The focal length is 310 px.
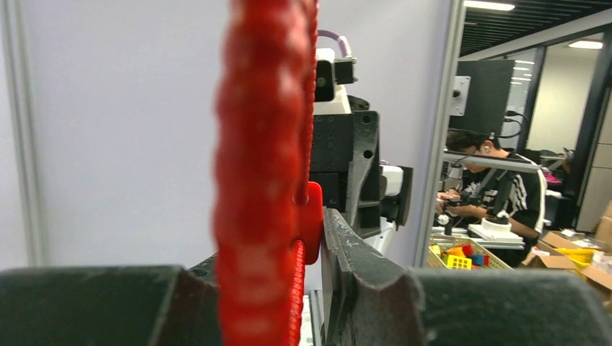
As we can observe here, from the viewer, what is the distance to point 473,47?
5.22m

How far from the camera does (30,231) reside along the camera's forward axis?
788 mm

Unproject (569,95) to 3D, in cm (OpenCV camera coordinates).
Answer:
(347.7, -107.2, 406.8)

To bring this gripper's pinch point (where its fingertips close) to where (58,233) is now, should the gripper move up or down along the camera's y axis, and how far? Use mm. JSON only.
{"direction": "down", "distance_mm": 134}

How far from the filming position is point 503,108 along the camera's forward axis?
2.778 ft

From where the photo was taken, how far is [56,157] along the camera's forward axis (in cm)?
78.0

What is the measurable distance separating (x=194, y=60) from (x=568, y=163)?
498.3 cm

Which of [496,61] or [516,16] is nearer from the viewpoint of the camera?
[496,61]

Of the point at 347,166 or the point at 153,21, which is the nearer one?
the point at 347,166

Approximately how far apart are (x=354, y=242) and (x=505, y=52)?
6.01 meters

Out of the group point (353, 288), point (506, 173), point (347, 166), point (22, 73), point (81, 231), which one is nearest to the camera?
point (353, 288)

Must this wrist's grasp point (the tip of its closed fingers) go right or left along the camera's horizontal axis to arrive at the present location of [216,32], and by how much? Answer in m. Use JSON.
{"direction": "left", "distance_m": 0.219}

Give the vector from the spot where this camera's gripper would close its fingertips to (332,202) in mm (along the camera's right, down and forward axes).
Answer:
(23, 3, 113)

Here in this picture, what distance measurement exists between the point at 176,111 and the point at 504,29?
5466mm

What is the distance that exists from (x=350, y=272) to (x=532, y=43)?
5.87 metres

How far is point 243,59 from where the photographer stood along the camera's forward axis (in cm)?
5.3

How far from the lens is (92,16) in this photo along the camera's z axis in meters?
0.72

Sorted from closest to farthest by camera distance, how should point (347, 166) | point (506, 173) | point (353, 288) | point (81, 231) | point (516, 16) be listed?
point (353, 288)
point (347, 166)
point (81, 231)
point (506, 173)
point (516, 16)

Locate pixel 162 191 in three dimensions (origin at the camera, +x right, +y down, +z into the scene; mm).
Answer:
(-381, 40, 814)

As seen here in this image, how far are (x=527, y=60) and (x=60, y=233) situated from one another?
18.215ft

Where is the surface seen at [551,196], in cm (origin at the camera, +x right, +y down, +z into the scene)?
(324.1, 26.9, 408.4)

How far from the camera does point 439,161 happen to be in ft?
2.67

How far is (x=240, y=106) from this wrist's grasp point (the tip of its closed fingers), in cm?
10.1

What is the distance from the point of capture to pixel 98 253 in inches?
32.94

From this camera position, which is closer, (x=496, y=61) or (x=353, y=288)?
(x=353, y=288)

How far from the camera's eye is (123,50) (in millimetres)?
740

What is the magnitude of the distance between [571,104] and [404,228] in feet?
15.34
